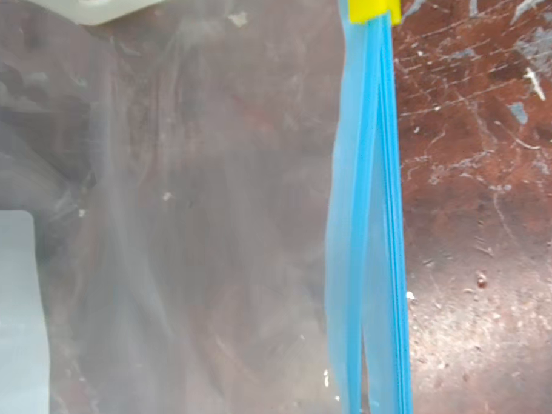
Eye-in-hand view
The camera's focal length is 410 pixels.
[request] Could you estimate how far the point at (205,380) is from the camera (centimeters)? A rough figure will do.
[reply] Estimated at 17 cm.
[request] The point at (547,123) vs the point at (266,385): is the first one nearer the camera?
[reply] yes
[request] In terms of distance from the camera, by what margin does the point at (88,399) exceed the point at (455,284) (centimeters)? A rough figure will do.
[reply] About 2 cm.
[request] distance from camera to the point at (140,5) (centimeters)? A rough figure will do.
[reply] 15 cm, roughly.
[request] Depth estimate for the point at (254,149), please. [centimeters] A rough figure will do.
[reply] Somewhere near 15 cm.
